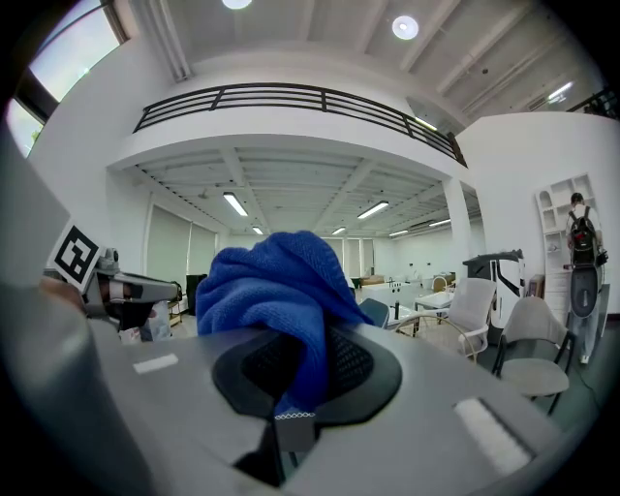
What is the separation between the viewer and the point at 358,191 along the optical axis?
296.4cm

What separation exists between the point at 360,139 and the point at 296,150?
84.2cm

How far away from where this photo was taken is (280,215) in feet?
14.880

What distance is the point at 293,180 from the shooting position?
2.564 metres

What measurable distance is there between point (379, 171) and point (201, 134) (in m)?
2.563

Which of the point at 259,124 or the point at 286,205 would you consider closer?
the point at 259,124

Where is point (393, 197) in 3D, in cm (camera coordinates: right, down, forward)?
(195.4, -117.3, 315.3)

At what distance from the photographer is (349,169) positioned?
2184mm

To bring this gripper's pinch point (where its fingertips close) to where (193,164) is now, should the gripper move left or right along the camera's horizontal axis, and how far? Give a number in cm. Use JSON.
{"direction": "left", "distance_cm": 185.4}

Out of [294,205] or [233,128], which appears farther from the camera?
[294,205]

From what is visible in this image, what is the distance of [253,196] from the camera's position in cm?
300.1

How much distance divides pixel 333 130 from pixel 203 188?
2774mm

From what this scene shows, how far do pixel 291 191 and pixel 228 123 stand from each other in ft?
6.206

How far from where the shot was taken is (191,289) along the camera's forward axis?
305.7 centimetres

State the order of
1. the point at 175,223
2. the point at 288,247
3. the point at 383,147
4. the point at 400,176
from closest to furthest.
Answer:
the point at 288,247, the point at 383,147, the point at 400,176, the point at 175,223

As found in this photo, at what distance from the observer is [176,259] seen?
10.234 feet

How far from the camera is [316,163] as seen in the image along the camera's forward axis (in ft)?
6.719

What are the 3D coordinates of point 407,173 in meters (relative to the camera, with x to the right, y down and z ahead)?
(1.680, -1.275, 2.170)

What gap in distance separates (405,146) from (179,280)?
561.8cm

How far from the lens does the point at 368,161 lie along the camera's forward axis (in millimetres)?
1790

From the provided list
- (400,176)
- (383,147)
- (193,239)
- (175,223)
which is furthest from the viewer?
(193,239)

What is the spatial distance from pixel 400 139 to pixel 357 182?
3.082 ft

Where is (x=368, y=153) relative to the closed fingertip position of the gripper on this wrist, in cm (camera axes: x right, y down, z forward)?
(67.2, -114.4, 139.1)

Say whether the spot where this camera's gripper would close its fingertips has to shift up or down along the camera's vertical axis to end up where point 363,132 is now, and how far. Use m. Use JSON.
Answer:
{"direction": "up", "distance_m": 1.379}

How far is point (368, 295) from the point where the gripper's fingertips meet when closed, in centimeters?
438.5

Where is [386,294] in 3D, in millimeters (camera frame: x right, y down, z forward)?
(2011, 1307, 3643)

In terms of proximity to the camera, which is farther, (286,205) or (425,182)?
(286,205)
